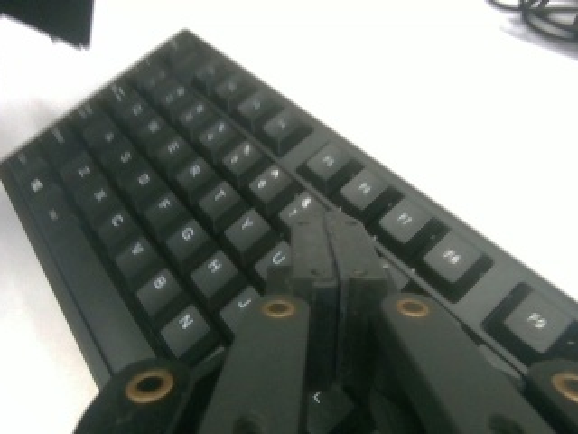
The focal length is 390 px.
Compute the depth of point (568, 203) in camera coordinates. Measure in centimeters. 14.8 centimetres
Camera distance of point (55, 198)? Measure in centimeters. 17.7 centimetres
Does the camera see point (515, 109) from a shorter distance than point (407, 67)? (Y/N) Y
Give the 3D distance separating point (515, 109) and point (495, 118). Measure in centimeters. 1.0 centimetres
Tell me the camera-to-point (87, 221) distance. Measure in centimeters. 16.9 centimetres
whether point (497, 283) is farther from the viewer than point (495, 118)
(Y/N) N
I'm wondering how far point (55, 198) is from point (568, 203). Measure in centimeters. 21.4 centimetres
